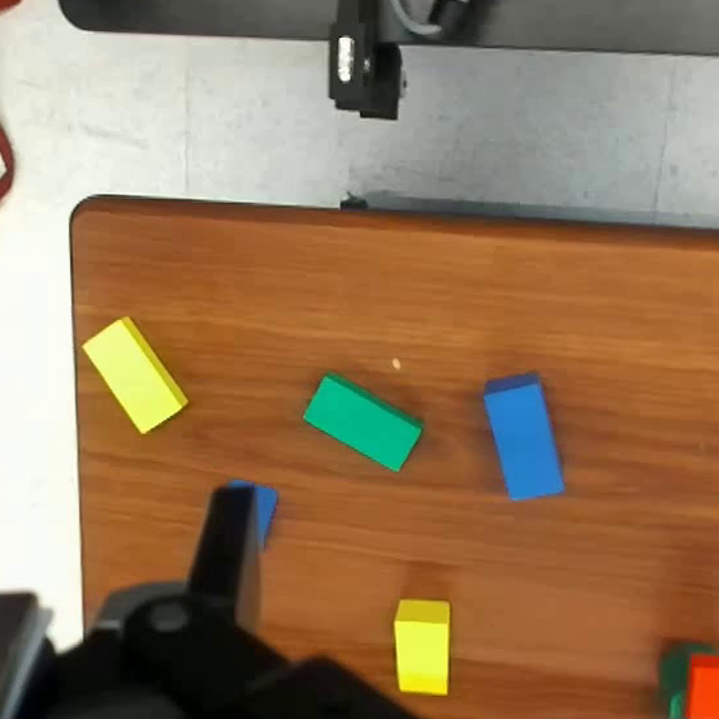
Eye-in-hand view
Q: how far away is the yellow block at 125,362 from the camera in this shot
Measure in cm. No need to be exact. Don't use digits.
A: Fifty-five centimetres
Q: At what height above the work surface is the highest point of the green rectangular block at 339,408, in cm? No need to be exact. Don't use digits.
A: Two centimetres
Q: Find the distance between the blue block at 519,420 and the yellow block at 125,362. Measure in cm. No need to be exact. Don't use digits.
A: Twenty-three centimetres
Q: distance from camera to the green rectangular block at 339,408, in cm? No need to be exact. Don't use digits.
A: Fifty-three centimetres
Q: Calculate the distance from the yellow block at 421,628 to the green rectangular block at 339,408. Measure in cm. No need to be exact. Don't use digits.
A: Thirteen centimetres
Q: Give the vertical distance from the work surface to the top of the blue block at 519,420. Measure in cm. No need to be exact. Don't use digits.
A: Four centimetres
